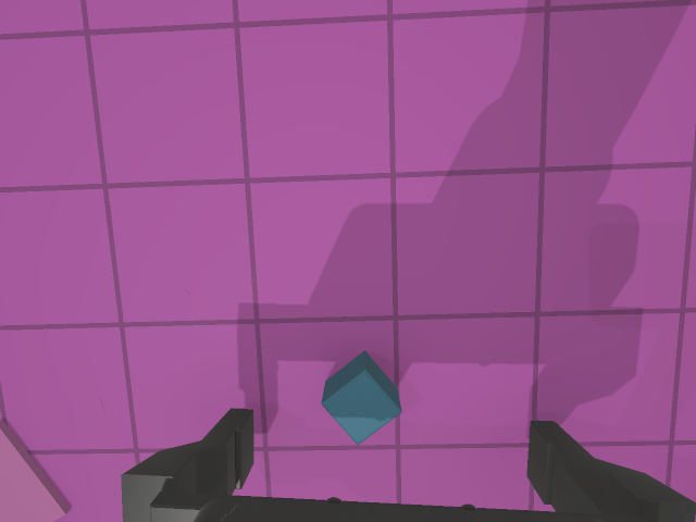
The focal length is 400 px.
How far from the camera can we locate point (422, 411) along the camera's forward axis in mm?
166

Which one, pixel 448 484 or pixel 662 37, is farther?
pixel 448 484

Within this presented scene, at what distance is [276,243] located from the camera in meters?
0.16

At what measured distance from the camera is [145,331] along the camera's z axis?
16.4 cm

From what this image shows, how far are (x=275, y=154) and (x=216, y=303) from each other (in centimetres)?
6.3

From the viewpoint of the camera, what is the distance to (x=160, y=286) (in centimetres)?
16.1

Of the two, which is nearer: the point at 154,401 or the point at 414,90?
the point at 414,90

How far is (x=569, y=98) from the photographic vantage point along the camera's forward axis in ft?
0.48

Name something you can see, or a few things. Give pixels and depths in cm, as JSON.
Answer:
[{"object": "cube", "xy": [361, 398], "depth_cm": 14.3}]

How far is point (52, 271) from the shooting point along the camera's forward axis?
0.16 metres

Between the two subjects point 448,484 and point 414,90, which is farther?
point 448,484

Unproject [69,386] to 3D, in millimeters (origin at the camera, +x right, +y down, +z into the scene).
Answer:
(-116, 52, 168)

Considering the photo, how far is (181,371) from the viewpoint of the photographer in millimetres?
166

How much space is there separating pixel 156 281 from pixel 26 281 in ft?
0.17

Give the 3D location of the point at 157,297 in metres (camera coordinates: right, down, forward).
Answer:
(-0.076, 0.015, 0.162)

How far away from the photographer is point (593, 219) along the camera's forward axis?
15.3cm

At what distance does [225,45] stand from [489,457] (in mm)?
192

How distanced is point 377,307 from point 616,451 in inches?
4.52
